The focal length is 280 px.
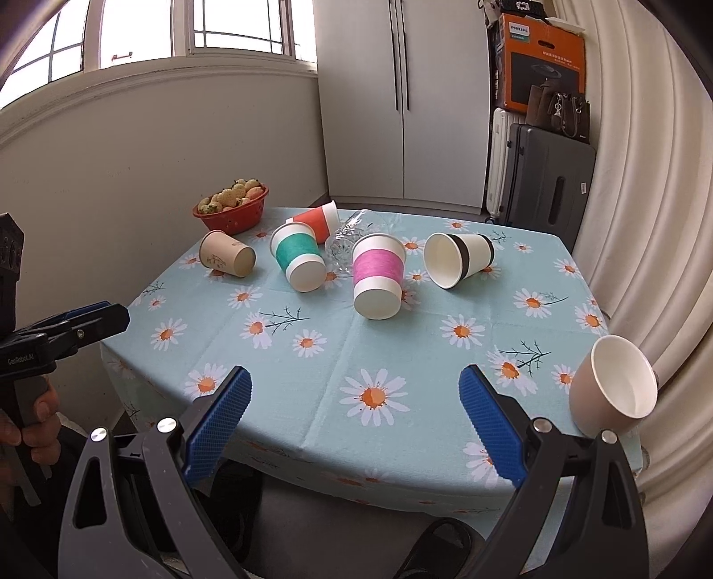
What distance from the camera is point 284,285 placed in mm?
403

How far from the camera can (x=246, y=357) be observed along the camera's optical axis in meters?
0.299

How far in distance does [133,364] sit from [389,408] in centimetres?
35.1

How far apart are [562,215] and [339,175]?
134.4 cm

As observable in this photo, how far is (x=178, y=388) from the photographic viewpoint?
262mm

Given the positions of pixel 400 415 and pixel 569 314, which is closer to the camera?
pixel 400 415

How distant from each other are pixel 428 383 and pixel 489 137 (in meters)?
1.553

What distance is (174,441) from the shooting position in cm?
6.1

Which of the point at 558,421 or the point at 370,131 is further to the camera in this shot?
the point at 370,131

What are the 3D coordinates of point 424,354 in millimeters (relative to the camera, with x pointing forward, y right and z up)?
(286, 78, -64)

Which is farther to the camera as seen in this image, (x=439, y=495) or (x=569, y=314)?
(x=569, y=314)

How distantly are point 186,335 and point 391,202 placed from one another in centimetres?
159.0

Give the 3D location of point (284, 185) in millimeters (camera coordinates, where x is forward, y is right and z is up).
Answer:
(1321, -359, 584)

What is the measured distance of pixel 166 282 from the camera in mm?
441

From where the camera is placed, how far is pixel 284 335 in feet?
1.064

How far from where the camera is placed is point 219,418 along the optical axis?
0.263ft

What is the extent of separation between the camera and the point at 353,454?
20.8 centimetres
